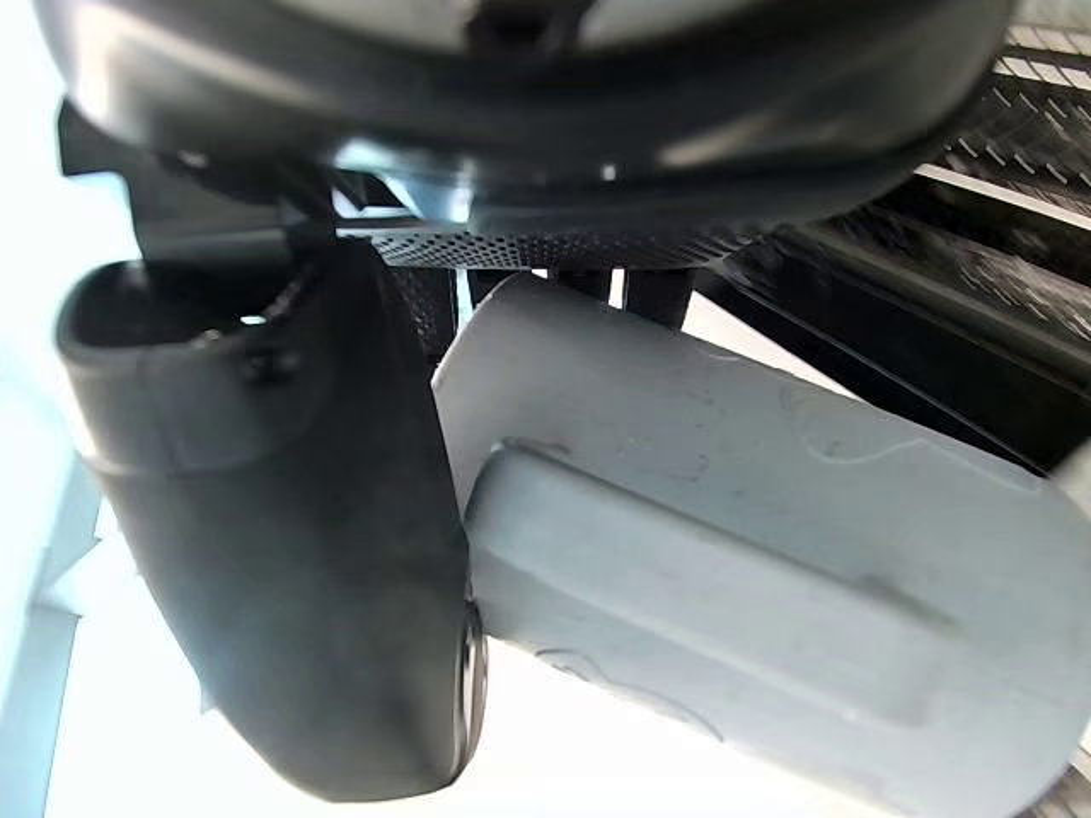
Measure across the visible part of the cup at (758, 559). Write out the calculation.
True span ≈ 5.7 cm
Edges: (690, 722), (829, 392)
Apparent span = √((829 − 690)² + (722 − 392)²) = 358 px
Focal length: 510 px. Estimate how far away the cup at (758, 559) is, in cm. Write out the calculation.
Distance = focal length × true span ÷ apparent span = 510 × 5.7 ÷ 358 = 8.1 cm
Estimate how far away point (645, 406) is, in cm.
8.6
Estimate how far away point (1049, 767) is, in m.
0.07
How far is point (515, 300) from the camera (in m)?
0.10
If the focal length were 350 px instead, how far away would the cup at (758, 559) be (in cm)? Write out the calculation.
Distance = focal length × true span ÷ apparent span = 350 × 5.7 ÷ 358 = 5.6 cm
